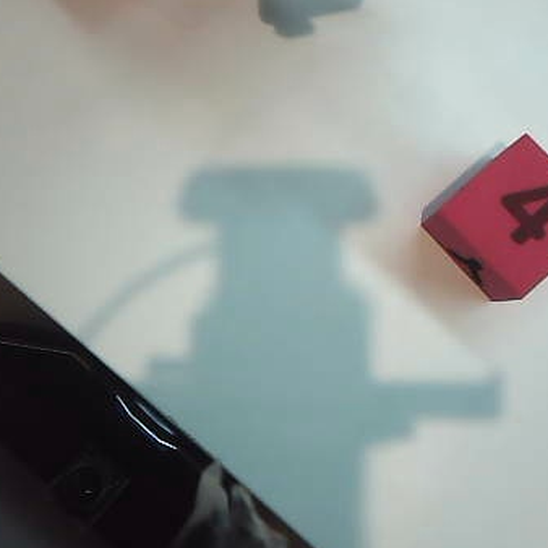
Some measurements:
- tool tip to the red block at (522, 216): 24cm.
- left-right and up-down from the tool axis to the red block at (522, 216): Right: 10cm, down: 8cm.
